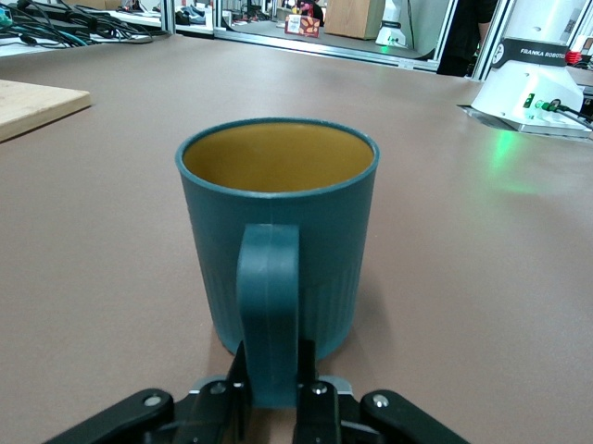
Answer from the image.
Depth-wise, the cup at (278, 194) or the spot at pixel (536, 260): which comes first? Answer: the cup at (278, 194)
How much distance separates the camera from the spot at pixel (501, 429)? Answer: around 6.2 in
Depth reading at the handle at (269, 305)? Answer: around 4.2 in
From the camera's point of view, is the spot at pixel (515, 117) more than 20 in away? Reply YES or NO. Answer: YES
